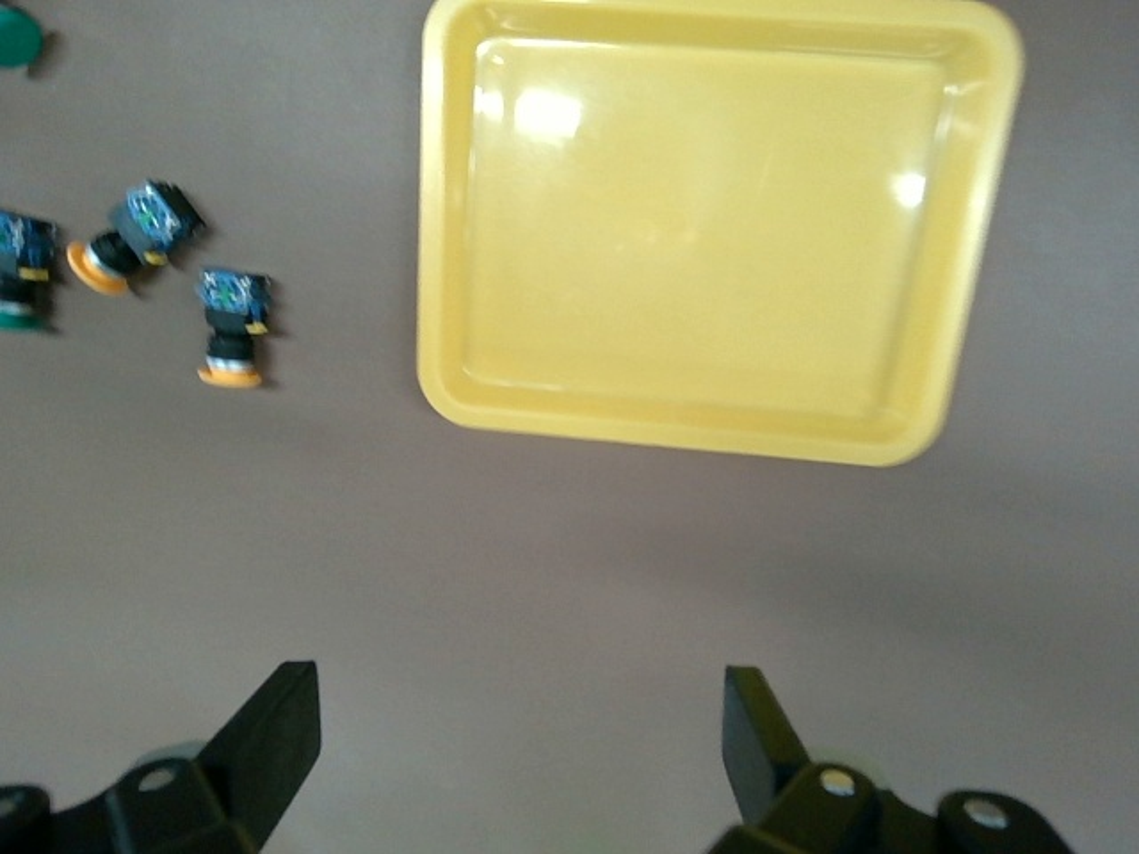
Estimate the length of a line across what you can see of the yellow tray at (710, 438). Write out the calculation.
True span ~ 34.0 cm
Edges: (418, 223), (985, 235)
Span in pixels = sqrt((985 - 418)**2 + (235 - 223)**2) = 567 px
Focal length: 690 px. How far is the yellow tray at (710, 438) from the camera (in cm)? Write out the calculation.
Depth = focal length * true span / span in pixels = 690 * 34.0 / 567 = 41.4 cm
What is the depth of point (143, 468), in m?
0.518
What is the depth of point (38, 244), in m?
0.464
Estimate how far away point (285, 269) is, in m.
0.468
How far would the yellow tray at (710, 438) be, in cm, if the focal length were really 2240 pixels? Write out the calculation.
Depth = focal length * true span / span in pixels = 2240 * 34.0 / 567 = 134.3 cm
